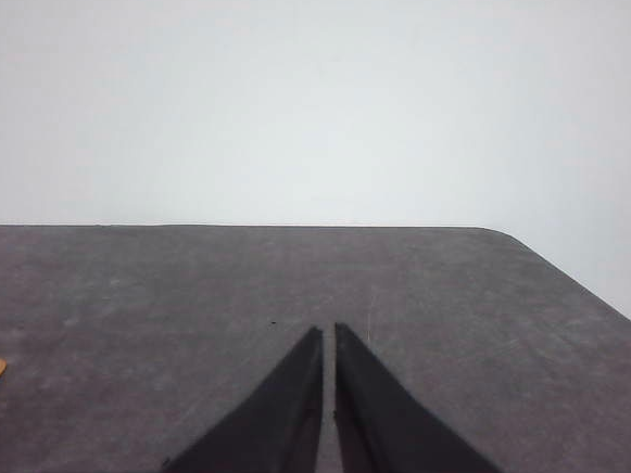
What's the depth to the spot at pixel x=265, y=342?
approximately 44.7 cm

Which one is closer up, the spot at pixel x=65, y=335 or the spot at pixel x=61, y=113?
the spot at pixel x=65, y=335

distance camera the spot at pixel x=159, y=339
approximately 44.5 cm

Check whether the spot at pixel x=318, y=277 lies at a greater depth than the spot at pixel x=254, y=211. Write 1 for yes and 0 for no.
0

I need the actual distance from the spot at pixel x=318, y=277 to the spot at pixel x=65, y=335, not the on-screen one.
approximately 26.8 cm

